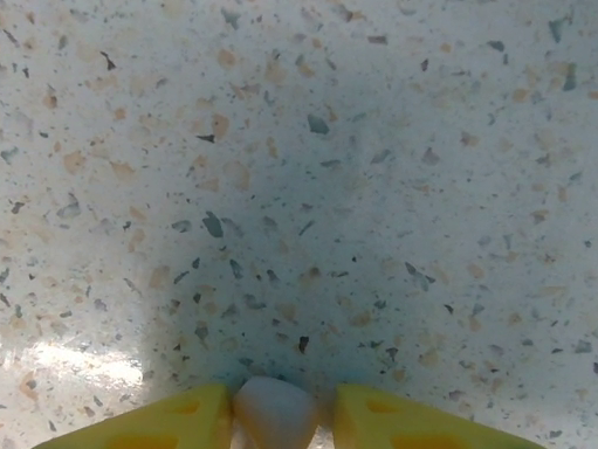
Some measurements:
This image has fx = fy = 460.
the earbud at (x=267, y=413) depth value: 9 centimetres.
the earbud at (x=267, y=413)–the point at (x=397, y=237) distance: 4 centimetres.
measured distance the point at (x=551, y=67) to the point at (x=540, y=377): 6 centimetres.
range the point at (x=536, y=277) to the point at (x=351, y=324): 4 centimetres.
the point at (x=494, y=386) camera distance: 9 centimetres.
